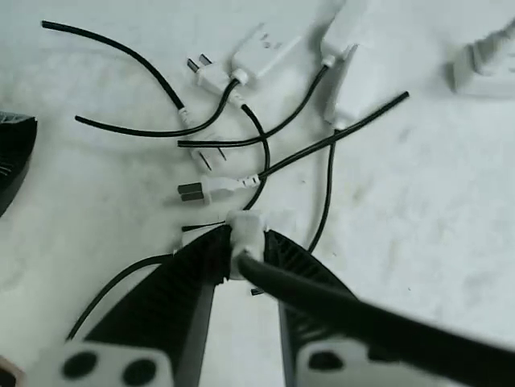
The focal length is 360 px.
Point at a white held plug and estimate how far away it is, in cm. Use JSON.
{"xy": [245, 222], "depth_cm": 13.7}
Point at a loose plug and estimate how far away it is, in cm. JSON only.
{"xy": [211, 191], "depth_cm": 23.7}
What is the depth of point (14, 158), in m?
0.233
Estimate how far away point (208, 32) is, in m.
0.297
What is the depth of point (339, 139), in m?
0.260
